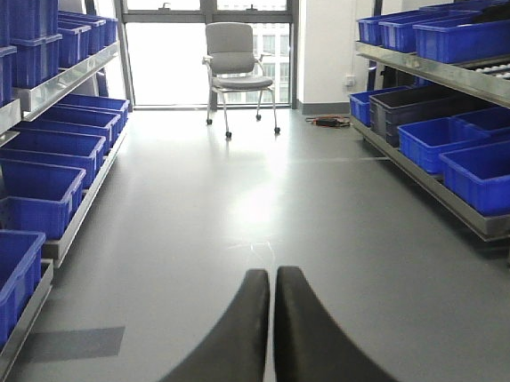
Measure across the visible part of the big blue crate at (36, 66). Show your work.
Physical span ≈ 15.6 cm
Edge pixels: (36, 39), (37, 85)
Apparent span = √((37 − 36)² + (85 − 39)²) = 46 px
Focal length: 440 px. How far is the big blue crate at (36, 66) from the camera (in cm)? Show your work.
Distance = focal length × physical span ÷ apparent span = 440 × 15.6 ÷ 46 = 149.2 cm
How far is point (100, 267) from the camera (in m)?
1.860
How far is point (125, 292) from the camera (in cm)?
169.8
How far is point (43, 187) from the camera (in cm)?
186.8
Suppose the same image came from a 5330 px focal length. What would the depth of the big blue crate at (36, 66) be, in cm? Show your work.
Distance = focal length × physical span ÷ apparent span = 5330 × 15.6 ÷ 46 = 1807.6 cm
